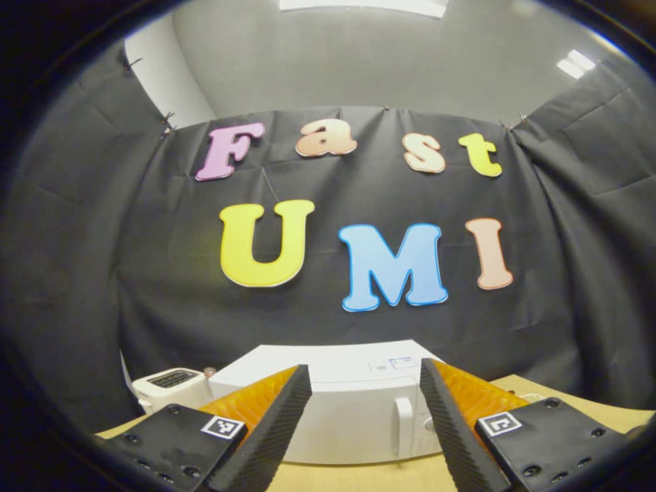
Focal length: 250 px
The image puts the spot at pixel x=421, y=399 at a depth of 289 mm.
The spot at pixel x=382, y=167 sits 896 mm from the camera.
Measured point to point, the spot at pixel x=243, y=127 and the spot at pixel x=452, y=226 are 1092 mm apart.
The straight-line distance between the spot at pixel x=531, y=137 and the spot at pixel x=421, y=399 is 1485 mm.
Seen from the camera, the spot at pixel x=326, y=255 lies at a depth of 790 mm.
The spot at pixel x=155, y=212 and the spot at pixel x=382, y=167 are 990 mm apart.
